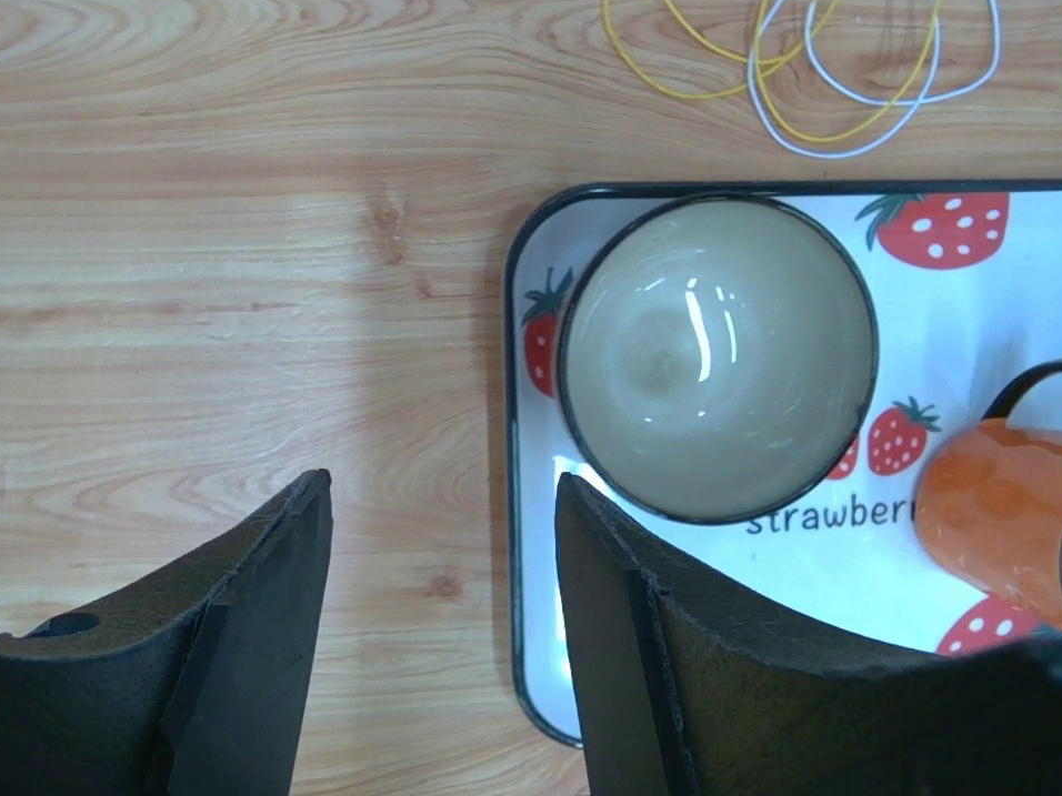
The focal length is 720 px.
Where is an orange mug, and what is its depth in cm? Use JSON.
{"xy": [1031, 494], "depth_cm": 30.3}
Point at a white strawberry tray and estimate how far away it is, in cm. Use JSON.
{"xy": [1001, 261], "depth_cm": 35.7}
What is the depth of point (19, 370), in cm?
31.7
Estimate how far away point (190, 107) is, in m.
0.313
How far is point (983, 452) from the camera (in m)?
0.338
